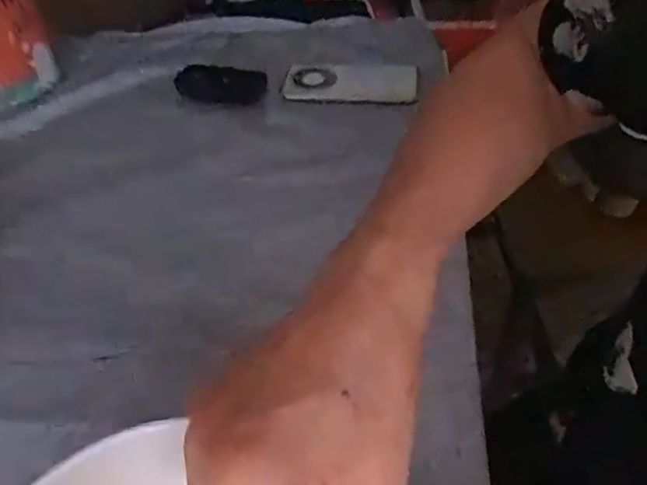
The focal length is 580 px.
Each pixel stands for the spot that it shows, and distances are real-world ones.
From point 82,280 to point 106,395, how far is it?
12.7 centimetres

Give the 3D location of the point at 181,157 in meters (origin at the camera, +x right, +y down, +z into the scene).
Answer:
(-0.149, -0.089, 0.610)

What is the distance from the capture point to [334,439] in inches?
7.44

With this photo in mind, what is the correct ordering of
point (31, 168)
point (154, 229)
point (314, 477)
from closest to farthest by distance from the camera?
1. point (314, 477)
2. point (154, 229)
3. point (31, 168)

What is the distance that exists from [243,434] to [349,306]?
0.191ft

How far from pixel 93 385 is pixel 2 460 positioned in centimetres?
7.6

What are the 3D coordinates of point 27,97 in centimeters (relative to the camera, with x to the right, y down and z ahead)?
(-35.8, -17.5, 70.2)

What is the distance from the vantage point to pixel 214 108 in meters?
0.663

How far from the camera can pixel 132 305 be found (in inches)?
19.43

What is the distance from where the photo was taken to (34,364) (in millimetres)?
452

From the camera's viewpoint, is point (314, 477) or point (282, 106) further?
point (282, 106)

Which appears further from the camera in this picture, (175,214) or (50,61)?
(50,61)

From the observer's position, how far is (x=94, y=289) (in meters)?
0.513

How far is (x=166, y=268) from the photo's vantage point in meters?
0.519

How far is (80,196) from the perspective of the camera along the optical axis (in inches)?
22.61

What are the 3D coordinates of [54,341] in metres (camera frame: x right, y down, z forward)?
(-0.218, 0.080, 0.470)

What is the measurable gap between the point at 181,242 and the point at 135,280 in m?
0.055

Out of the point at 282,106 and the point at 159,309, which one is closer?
the point at 159,309

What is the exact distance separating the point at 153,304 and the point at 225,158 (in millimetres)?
184

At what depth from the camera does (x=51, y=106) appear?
0.692 meters

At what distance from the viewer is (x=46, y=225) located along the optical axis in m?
0.566

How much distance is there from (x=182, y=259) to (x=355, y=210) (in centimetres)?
17.2

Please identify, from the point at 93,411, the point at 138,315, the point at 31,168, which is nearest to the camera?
the point at 93,411
